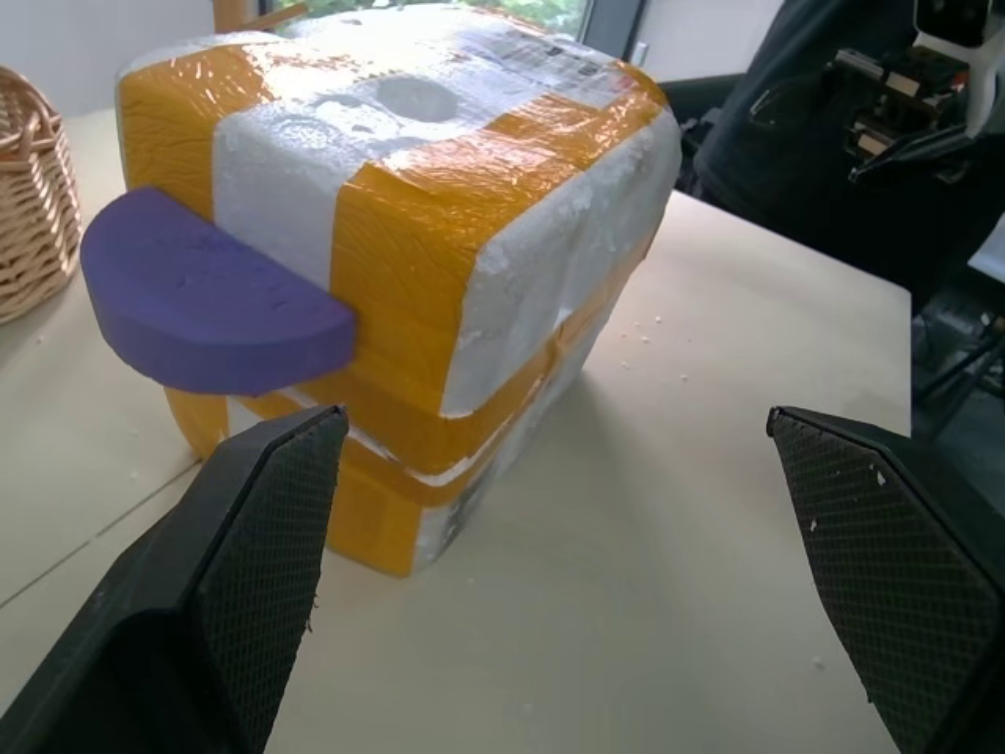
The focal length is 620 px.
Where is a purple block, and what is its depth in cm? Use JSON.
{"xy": [197, 310], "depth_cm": 17.3}
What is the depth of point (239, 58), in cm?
20.8
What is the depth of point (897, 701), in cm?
7.0
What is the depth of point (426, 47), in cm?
24.2
